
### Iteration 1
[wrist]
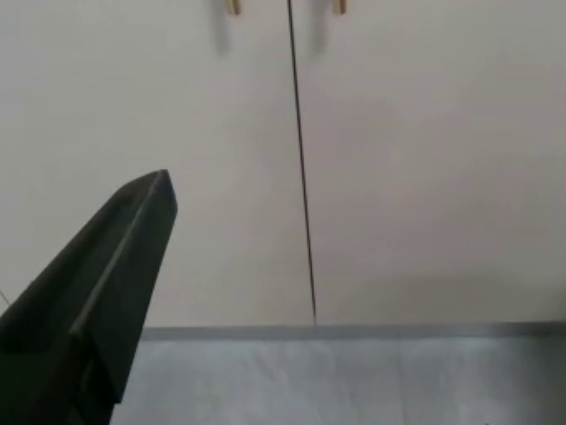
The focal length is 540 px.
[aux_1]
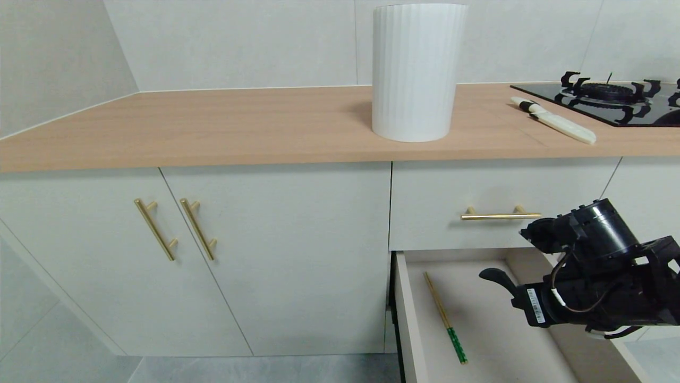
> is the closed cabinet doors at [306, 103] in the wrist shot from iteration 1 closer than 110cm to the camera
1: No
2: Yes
2

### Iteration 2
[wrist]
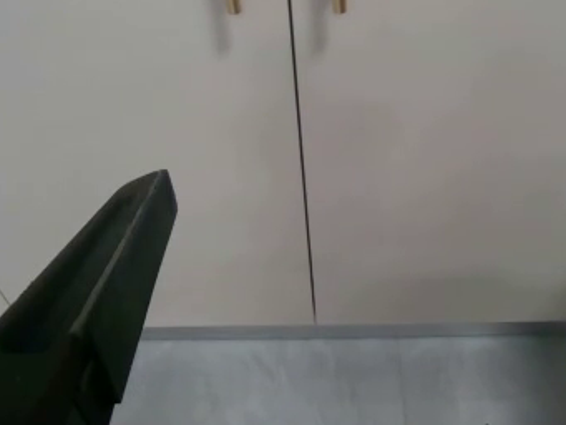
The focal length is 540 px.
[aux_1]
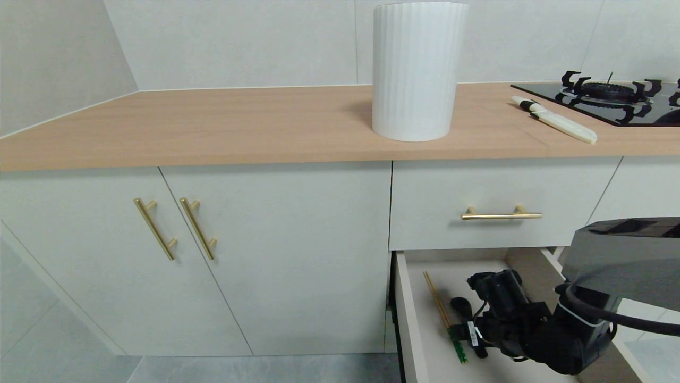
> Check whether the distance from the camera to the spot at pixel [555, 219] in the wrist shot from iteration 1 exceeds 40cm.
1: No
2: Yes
2
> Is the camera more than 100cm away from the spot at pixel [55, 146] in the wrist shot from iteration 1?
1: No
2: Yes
1
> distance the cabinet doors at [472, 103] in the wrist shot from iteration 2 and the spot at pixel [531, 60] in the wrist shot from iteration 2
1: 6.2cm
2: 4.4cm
1
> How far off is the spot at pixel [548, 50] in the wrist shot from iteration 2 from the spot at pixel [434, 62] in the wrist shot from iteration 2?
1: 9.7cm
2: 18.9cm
1
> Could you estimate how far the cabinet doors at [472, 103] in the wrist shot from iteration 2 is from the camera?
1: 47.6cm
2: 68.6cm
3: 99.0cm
1
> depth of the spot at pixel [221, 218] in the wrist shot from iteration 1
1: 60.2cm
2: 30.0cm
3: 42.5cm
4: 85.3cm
1
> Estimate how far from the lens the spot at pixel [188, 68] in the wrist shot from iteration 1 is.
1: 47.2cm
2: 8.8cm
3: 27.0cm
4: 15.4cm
1
